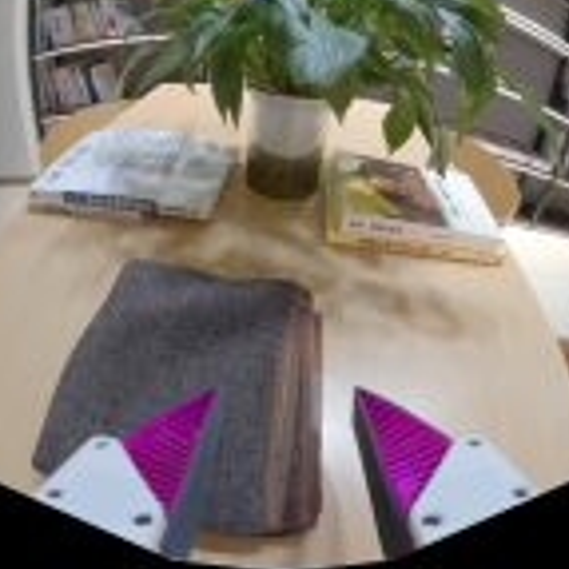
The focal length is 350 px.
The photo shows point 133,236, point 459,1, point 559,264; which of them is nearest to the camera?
point 459,1

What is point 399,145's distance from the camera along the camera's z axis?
0.312m

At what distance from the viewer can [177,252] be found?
34.2cm

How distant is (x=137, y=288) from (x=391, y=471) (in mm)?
211

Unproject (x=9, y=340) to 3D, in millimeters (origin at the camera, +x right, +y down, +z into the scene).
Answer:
(-249, 57, 239)

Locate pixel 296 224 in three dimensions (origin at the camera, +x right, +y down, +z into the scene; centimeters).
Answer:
(1.4, -6.8, 39.4)

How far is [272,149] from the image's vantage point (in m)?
0.384

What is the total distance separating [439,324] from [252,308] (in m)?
0.184

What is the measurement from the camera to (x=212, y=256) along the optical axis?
34.3 cm

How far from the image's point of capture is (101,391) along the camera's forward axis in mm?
186

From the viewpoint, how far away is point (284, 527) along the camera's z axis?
5.99 inches

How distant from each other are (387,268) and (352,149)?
30.4 cm

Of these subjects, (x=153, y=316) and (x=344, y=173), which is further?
(x=344, y=173)

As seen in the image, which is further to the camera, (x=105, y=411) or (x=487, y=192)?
(x=487, y=192)

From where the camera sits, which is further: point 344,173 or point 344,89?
point 344,173

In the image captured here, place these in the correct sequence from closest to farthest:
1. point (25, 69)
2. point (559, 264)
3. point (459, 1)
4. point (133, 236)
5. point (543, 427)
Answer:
point (459, 1), point (543, 427), point (133, 236), point (25, 69), point (559, 264)

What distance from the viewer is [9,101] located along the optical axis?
1.326 meters

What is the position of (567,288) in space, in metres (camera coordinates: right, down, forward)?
(1.627, 0.063, 1.504)

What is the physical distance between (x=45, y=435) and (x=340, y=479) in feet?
0.625

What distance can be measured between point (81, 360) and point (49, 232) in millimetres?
234

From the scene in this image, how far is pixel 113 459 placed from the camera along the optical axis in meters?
0.091

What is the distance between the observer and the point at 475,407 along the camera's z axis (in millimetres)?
247

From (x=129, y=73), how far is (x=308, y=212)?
1.908 m
